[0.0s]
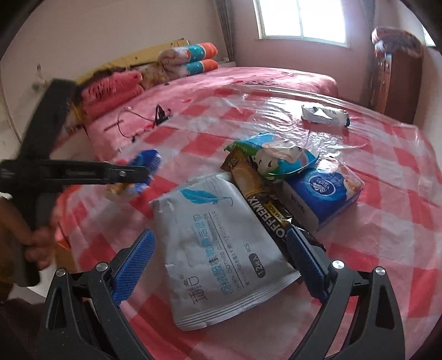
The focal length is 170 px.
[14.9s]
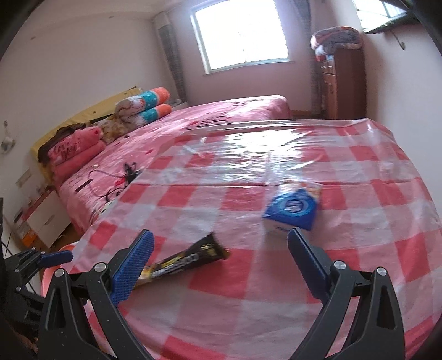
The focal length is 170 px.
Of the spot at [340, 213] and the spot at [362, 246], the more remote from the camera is the spot at [340, 213].
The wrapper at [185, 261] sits 15.5 centimetres from the camera.
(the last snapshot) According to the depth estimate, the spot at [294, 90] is 208.7 centimetres from the camera.
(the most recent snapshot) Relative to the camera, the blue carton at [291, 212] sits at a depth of 16.1 centimetres.
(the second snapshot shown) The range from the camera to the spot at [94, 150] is 131.6 centimetres.
